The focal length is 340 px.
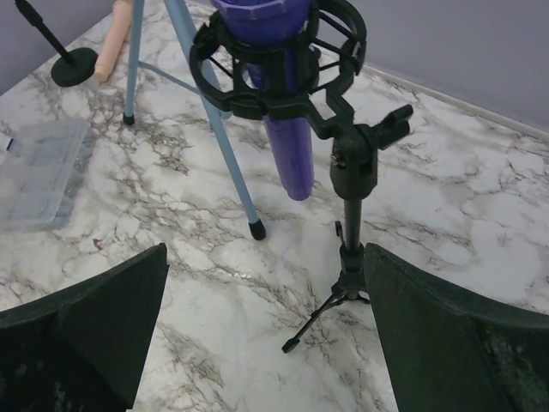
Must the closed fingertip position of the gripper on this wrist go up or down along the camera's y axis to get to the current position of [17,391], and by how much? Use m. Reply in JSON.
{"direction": "down", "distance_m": 0.017}

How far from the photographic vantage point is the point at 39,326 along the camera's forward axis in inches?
2.79

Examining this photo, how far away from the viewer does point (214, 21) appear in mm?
179

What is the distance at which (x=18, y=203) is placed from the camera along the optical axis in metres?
0.513

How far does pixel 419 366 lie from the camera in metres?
0.091

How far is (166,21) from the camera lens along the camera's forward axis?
0.757 metres

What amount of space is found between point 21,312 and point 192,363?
1.175 ft

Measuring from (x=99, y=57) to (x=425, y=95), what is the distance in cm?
64.2

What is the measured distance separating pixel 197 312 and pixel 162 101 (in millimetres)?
406

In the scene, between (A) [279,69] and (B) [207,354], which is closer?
(A) [279,69]

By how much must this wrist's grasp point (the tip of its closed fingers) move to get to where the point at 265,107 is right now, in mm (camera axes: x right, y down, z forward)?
(0, -68, 13)

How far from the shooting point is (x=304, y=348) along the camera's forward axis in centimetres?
38.1

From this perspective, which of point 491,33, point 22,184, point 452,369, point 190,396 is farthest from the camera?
point 22,184

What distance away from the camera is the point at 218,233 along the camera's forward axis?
0.473 m

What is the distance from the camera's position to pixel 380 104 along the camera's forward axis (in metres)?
0.527

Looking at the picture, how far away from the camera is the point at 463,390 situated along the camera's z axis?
0.070m

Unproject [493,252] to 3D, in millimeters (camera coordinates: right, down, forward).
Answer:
(254, 52, 390)

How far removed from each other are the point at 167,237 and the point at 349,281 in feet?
1.029

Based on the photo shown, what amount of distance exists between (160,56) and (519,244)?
71.0cm

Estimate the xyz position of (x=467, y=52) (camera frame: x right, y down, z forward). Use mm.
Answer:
(257, -211, 450)

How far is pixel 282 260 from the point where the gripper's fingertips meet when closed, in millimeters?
292

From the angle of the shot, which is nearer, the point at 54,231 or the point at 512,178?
the point at 512,178

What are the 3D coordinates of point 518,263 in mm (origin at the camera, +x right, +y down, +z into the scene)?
(276, 62, 380)

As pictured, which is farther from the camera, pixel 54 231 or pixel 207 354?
pixel 54 231

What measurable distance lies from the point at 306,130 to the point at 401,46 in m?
0.373

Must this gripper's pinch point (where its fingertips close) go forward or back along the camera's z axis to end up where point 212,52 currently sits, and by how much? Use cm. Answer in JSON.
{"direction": "forward", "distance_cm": 4.6}

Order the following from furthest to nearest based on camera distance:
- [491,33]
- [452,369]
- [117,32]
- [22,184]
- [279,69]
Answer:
[117,32], [22,184], [491,33], [279,69], [452,369]
